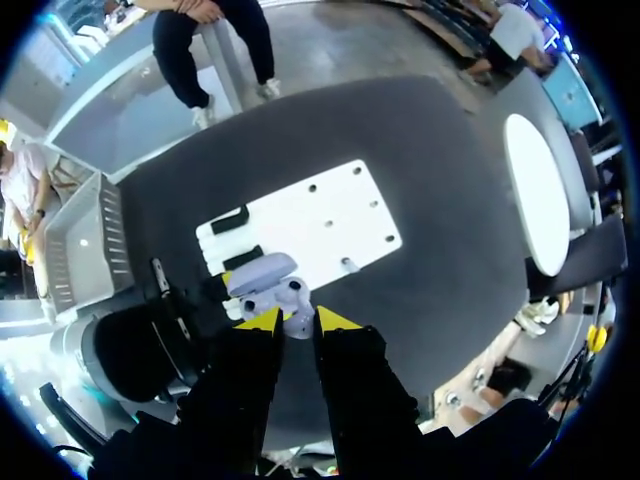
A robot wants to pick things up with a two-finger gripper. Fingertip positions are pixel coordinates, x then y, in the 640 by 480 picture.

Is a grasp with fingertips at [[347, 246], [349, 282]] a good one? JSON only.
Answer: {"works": true}

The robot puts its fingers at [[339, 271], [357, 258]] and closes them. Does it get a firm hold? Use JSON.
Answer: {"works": true}

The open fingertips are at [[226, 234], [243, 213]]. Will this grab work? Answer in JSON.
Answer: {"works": false, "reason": "too_narrow"}

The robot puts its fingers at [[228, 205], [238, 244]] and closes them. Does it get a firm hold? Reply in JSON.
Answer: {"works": true}

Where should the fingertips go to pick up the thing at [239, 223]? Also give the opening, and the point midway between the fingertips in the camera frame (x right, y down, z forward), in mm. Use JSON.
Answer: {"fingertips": [[229, 212], [239, 236]], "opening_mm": 41, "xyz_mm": [-111, -15, 308]}

